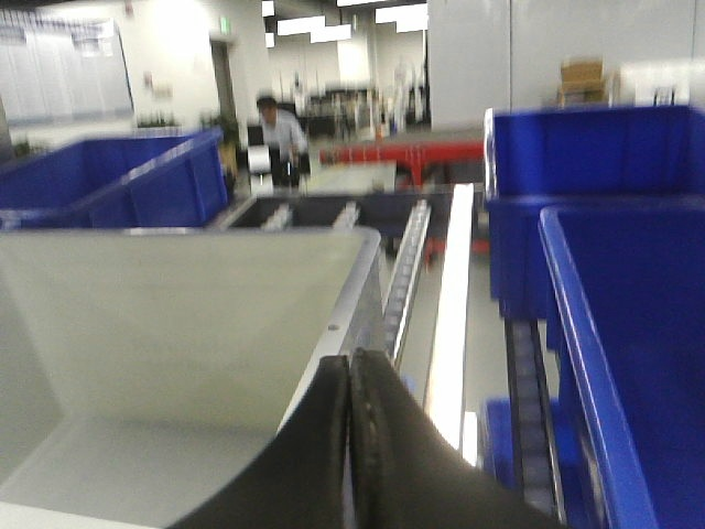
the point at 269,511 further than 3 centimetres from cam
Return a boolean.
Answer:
True
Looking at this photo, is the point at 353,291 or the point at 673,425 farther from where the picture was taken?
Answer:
The point at 673,425.
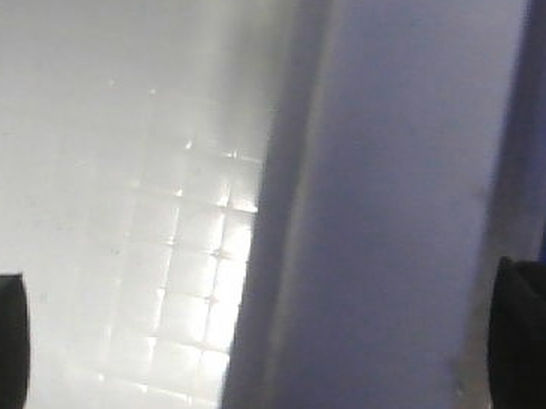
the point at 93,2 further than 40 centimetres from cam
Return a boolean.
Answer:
False
